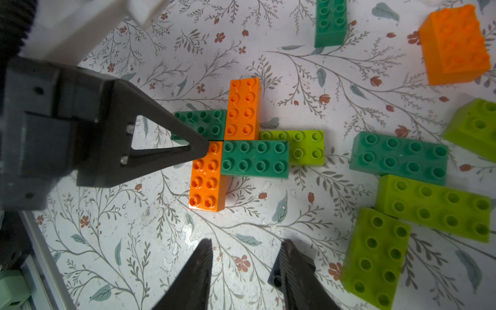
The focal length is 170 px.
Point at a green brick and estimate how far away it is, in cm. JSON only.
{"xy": [383, 154], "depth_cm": 15.2}
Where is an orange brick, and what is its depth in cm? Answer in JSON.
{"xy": [209, 183], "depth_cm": 17.2}
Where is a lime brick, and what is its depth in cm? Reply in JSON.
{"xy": [305, 141], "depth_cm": 17.0}
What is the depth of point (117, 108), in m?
0.101
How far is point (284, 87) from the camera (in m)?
0.212
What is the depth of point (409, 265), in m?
0.145
